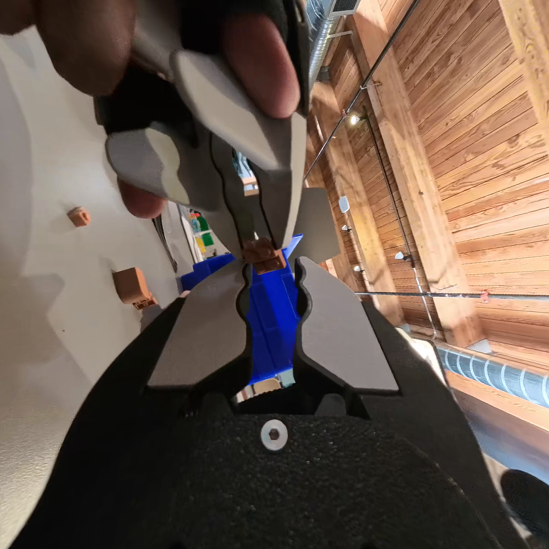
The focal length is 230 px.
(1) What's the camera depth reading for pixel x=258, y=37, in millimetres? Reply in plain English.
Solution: By my estimate, pixel x=258, y=37 is 72 millimetres from the camera.
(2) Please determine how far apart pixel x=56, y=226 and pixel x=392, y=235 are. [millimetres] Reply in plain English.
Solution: The distance from pixel x=56, y=226 to pixel x=392, y=235 is 4026 millimetres.
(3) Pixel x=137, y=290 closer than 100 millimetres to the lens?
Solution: no
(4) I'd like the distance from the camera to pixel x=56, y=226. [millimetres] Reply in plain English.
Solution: Pixel x=56, y=226 lies at roughly 125 millimetres from the camera.
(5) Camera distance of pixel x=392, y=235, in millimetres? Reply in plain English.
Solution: The camera is separated from pixel x=392, y=235 by 3593 millimetres.
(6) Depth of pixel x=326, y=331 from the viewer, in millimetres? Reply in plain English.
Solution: Pixel x=326, y=331 has a depth from the camera of 80 millimetres.
